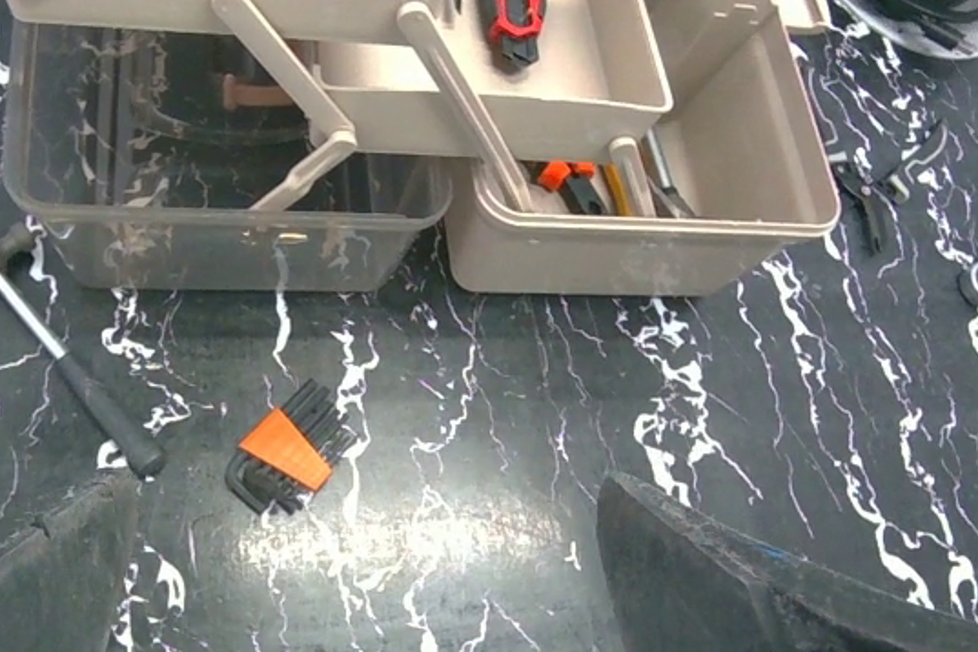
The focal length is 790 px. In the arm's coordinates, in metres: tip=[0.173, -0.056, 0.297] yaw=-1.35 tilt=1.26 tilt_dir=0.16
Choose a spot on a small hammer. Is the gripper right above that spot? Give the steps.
Small hammer: at (61, 361)
Where the gripper would land: (274, 630)
Offset right in the picture ≈ -0.124 m
Offset up in the picture ≈ 0.140 m
Picture right, in the arm's axes = (cos(yaw), sin(yaw)) = (cos(-1.35), sin(-1.35)) = (0.219, -0.976)
Picture up, in the arm's axes = (-sin(yaw), cos(yaw)) = (0.976, 0.219)
Move = offset right × picture right + offset up × picture up = -0.124 × (0.219, -0.976) + 0.140 × (0.976, 0.219) = (0.109, 0.152) m
Target = tip + move = (0.173, -0.056) + (0.109, 0.152) = (0.282, 0.096) m
Length of the move = √(0.109² + 0.152²) = 0.187 m
Lined up (within 0.02 m)? 0.187 ≥ 0.02, so no
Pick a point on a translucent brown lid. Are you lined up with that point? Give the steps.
Translucent brown lid: at (164, 170)
Where the gripper would land: (274, 630)
Offset right in the picture ≈ -0.084 m
Offset up in the picture ≈ 0.279 m
Picture right, in the arm's axes = (cos(yaw), sin(yaw)) = (cos(-1.35), sin(-1.35)) = (0.219, -0.976)
Picture up, in the arm's axes = (-sin(yaw), cos(yaw)) = (0.976, 0.219)
Move = offset right × picture right + offset up × picture up = -0.084 × (0.219, -0.976) + 0.279 × (0.976, 0.219) = (0.254, 0.143) m
Target = tip + move = (0.173, -0.056) + (0.254, 0.143) = (0.427, 0.087) m
Length of the move = √(0.254² + 0.143²) = 0.291 m
Lined up (within 0.02 m)? 0.291 ≥ 0.02, so no
